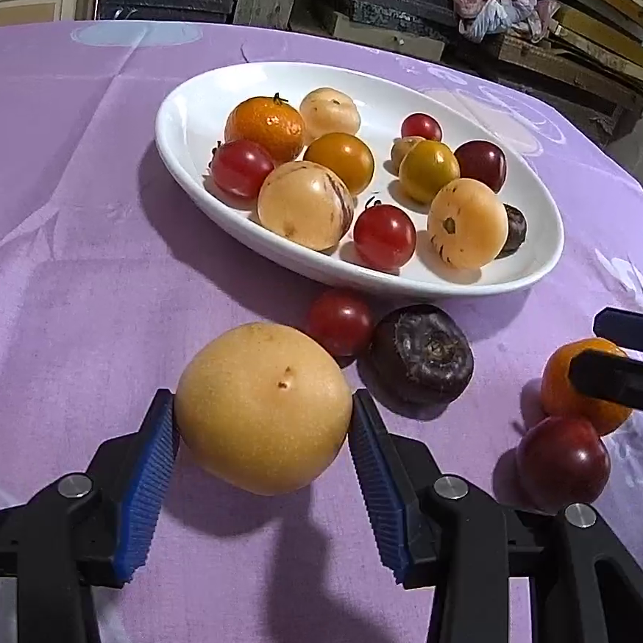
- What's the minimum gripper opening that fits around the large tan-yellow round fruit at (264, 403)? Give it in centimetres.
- It measures about 4.4 centimetres.
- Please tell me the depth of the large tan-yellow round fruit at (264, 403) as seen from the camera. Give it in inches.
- The camera is 4.1 inches from the large tan-yellow round fruit at (264, 403).
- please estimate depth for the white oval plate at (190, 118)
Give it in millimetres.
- 264 millimetres from the camera.
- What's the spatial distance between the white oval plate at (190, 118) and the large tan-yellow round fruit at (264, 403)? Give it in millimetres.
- approx 212 millimetres
